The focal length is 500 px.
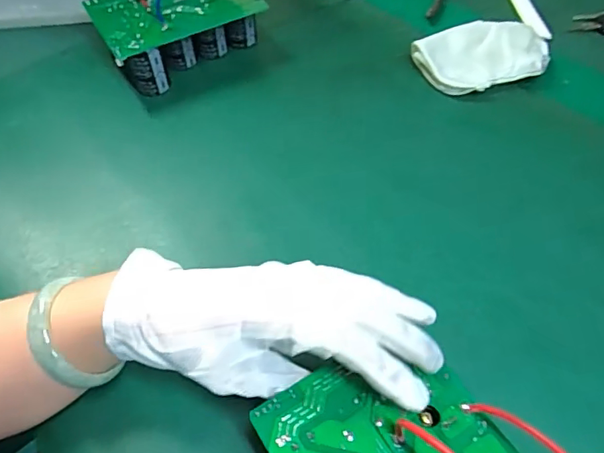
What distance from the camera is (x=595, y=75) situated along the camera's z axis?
519 mm

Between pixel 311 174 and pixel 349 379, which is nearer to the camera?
pixel 349 379

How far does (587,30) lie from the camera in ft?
1.878

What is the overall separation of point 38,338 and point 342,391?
175mm

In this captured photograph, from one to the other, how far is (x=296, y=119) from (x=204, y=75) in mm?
121

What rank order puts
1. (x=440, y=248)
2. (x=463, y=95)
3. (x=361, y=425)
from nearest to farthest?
(x=361, y=425), (x=440, y=248), (x=463, y=95)

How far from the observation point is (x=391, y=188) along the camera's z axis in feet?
1.448

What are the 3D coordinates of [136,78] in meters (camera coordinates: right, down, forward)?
(-0.162, -0.145, 0.491)

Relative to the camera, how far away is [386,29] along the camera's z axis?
0.577m

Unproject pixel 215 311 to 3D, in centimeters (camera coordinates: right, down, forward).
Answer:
(-4.6, 4.5, 26.8)

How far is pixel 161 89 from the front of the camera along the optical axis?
504 mm

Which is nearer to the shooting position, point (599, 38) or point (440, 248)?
point (440, 248)

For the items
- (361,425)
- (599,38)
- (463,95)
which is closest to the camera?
(361,425)

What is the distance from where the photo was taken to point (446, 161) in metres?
0.461

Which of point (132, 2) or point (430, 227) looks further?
point (132, 2)

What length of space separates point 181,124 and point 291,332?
29.0cm

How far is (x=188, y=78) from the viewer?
527mm

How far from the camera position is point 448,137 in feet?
1.564

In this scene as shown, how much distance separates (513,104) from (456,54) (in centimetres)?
7.9

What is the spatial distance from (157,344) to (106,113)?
30.1cm

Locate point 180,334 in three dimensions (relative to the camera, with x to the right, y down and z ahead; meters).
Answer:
(-0.064, 0.057, 0.266)

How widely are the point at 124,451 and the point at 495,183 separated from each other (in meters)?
0.361

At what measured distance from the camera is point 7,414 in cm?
31.0
